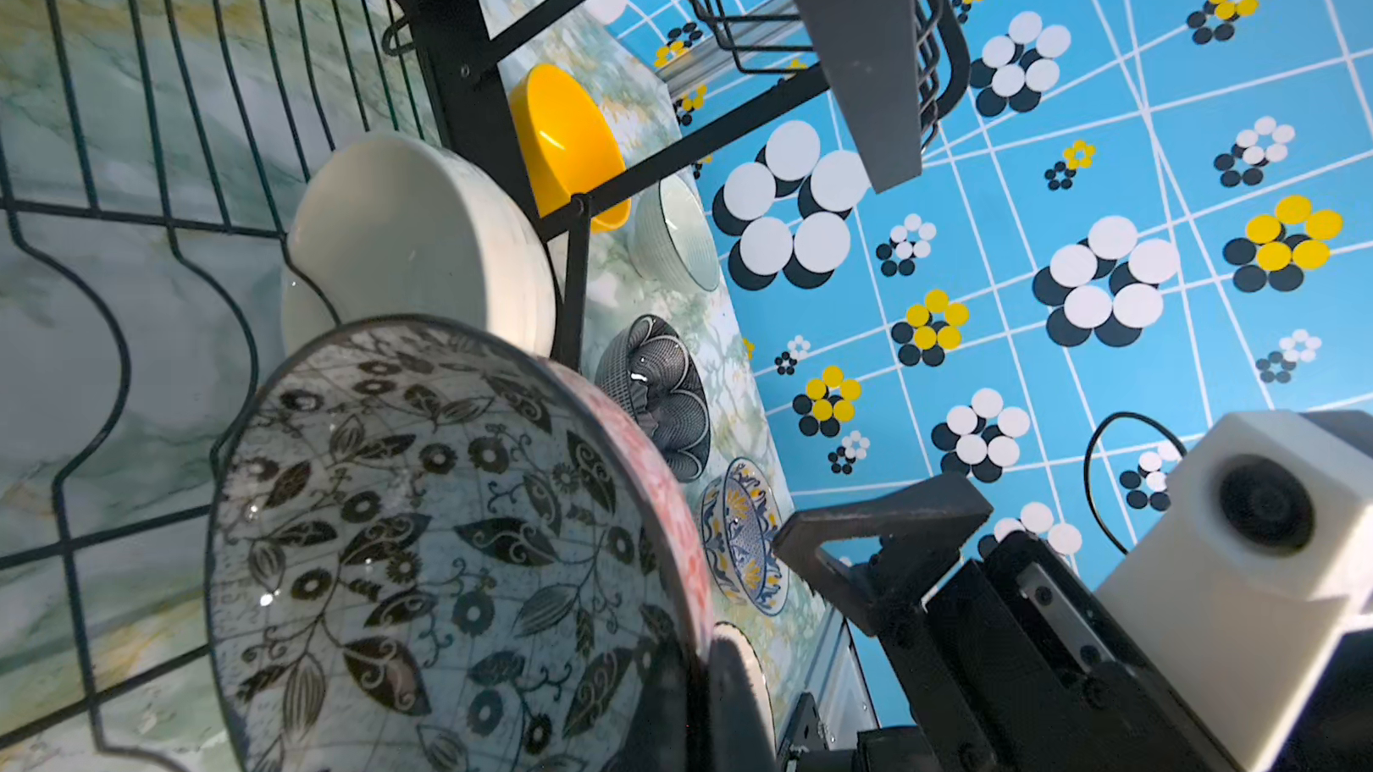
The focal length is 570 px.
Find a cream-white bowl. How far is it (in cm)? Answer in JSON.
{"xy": [464, 239], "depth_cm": 18.6}
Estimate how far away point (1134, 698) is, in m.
0.16
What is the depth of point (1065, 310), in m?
0.66
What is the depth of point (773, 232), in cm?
80.4
